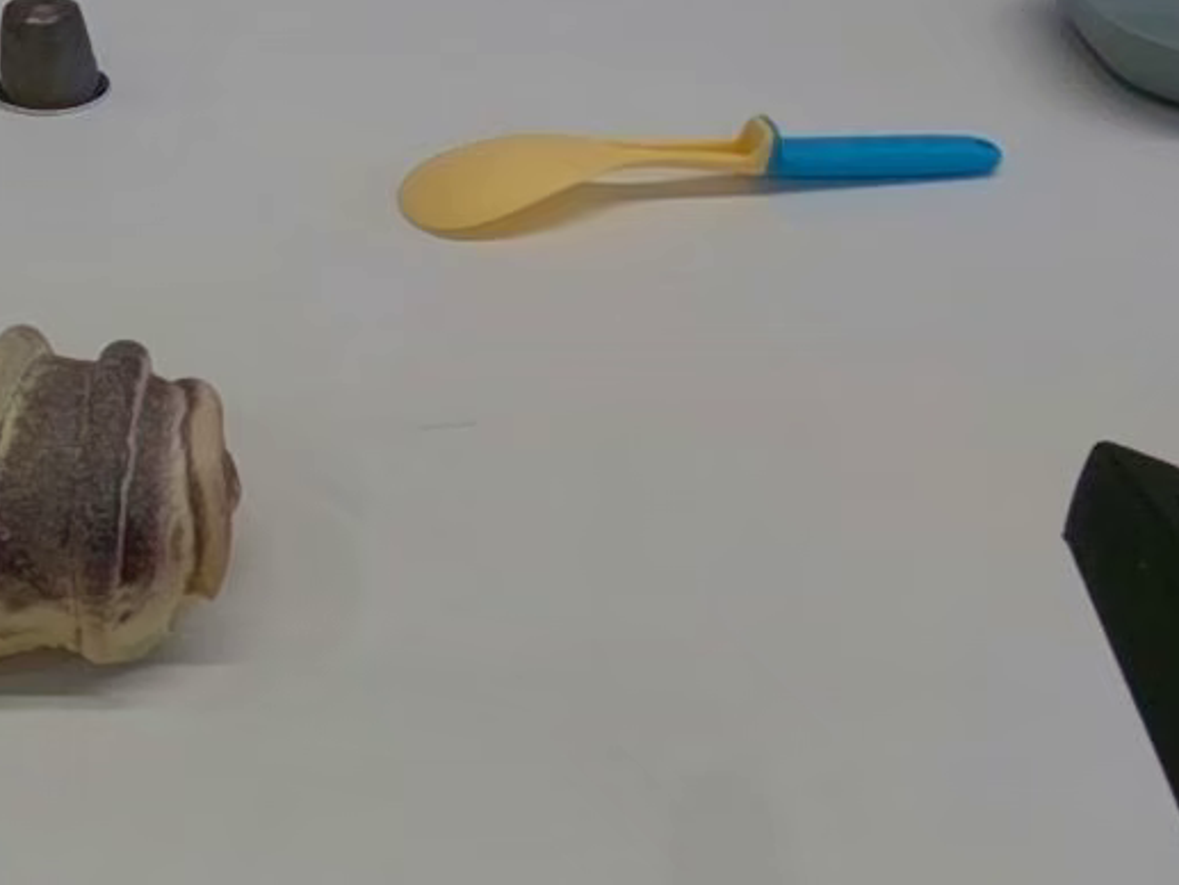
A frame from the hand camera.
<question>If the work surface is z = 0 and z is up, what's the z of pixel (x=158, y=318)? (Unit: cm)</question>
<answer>0.0 centimetres</answer>
